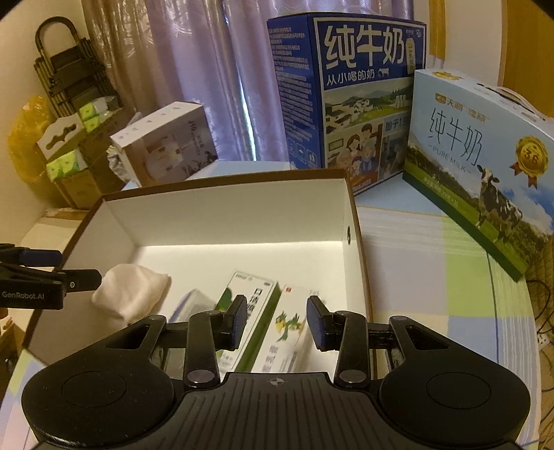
1. need distance the white parrot carton seen at column 286, row 332 to the checked tablecloth seen at column 433, row 277
I need it in centimeters. Answer in a sentence.
As the crow flies, the white parrot carton seen at column 286, row 332 to the checked tablecloth seen at column 433, row 277 is 20.4 centimeters.
2. Give me the range from the camera to the checked tablecloth seen at column 433, row 277. I need it in centimeters. Answer in a sentence.
The checked tablecloth seen at column 433, row 277 has a depth from the camera of 29.2 centimeters.
3. Give me the range from the camera to the white parrot carton seen at column 286, row 332. I need it in centimeters. Answer in a sentence.
Looking through the camera, the white parrot carton seen at column 286, row 332 is about 25.1 centimeters away.
4. Measure the straight-line distance from the spot at pixel column 169, row 215 to the cloth seen at column 130, row 294. I need it in centimeters. Answer in a sentence.
Measured point to point, the spot at pixel column 169, row 215 and the cloth seen at column 130, row 294 are 12.2 centimeters apart.
5. Nearer to camera: the spot at pixel column 440, row 184, or the cloth seen at column 130, row 294? Answer in a sentence.
Between the spot at pixel column 440, row 184 and the cloth seen at column 130, row 294, the one that comes first in depth is the cloth seen at column 130, row 294.
